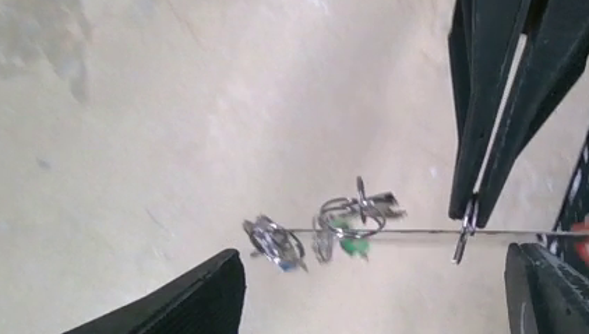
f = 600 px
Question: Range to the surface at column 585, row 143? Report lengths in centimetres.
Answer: 41.3 centimetres

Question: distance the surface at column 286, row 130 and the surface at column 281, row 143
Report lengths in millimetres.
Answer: 10 millimetres

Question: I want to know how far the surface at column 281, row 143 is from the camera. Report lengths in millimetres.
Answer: 459 millimetres

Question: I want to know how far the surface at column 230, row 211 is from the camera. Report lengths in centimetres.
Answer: 45.9 centimetres

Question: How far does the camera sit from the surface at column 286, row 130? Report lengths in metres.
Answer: 0.459 metres

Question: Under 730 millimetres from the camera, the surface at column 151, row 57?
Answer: Yes

